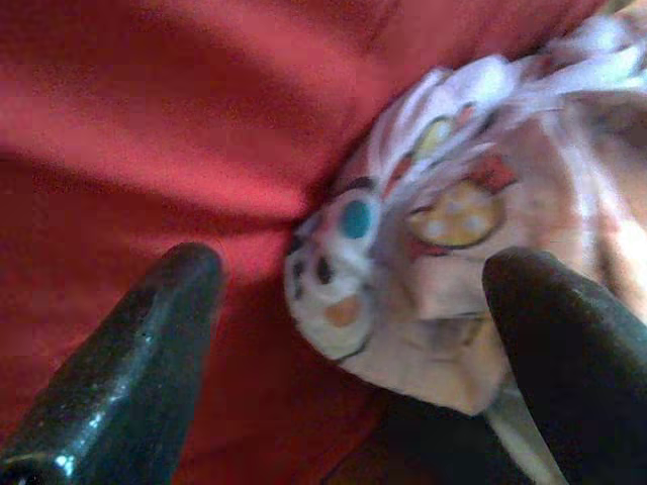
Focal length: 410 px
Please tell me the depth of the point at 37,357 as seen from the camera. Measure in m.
About 0.183 m.

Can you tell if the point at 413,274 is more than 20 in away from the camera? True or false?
False

